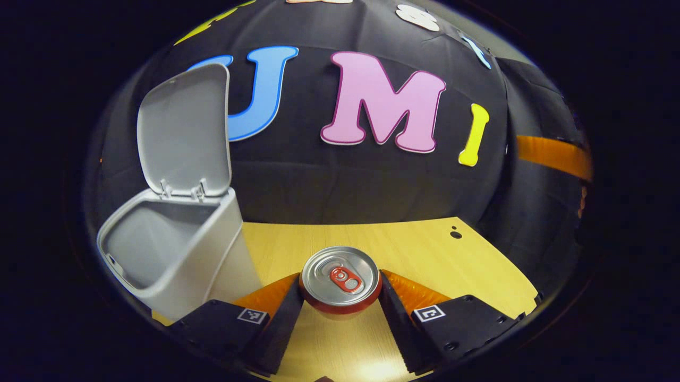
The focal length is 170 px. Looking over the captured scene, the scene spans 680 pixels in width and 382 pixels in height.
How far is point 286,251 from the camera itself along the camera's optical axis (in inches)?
18.77

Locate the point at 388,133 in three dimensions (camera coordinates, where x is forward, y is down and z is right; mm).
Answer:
(421, -191, 129)

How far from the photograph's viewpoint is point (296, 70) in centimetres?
28.6

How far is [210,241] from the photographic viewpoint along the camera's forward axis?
120 millimetres

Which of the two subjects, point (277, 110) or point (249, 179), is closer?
point (277, 110)

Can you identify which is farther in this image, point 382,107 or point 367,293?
point 382,107

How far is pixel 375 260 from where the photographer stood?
47.8cm

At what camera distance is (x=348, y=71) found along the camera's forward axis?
30.8 centimetres

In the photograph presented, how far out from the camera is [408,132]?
0.42 meters

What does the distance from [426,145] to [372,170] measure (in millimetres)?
200

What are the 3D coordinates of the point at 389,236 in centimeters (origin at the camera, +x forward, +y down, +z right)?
(58.4, 16.9, 17.7)

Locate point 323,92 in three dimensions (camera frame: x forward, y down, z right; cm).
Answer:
(33.4, -28.2, -4.1)

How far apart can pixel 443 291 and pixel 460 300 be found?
454 mm

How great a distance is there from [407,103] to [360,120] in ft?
0.49

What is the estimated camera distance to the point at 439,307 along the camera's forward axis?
61 millimetres

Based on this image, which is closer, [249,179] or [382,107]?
[382,107]

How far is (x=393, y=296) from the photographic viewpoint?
0.09 metres

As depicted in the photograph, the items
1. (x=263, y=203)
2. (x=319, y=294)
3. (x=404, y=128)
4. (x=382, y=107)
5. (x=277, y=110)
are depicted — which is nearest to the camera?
(x=319, y=294)

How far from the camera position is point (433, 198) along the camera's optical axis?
605mm

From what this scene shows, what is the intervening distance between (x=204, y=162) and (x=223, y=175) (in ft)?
0.12

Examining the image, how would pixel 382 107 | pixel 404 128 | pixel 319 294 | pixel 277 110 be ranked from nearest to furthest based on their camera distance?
pixel 319 294, pixel 277 110, pixel 382 107, pixel 404 128

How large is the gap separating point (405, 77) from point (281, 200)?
21.82 inches

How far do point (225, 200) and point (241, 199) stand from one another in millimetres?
341
